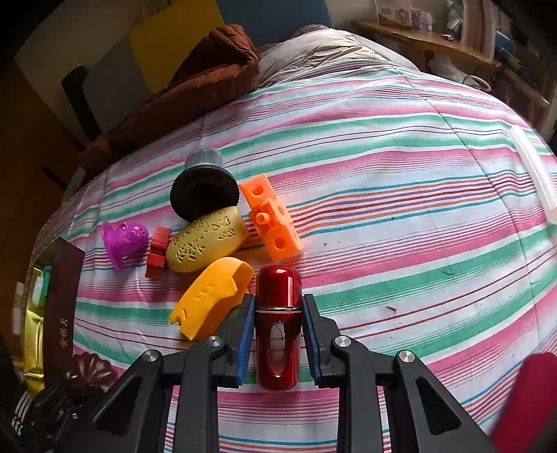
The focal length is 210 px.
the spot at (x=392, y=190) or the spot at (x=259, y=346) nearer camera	The spot at (x=259, y=346)
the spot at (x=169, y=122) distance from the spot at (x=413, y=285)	39.1 cm
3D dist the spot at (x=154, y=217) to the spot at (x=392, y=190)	24.2 cm
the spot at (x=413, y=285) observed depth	12.2 cm
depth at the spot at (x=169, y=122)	28.3 cm
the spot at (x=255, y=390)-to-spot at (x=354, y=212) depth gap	4.1 cm
